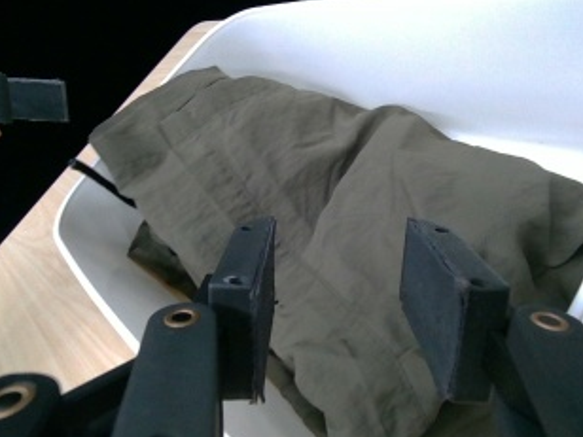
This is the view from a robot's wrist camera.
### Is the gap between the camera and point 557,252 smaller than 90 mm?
No

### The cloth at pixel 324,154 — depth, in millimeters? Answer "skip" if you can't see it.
239

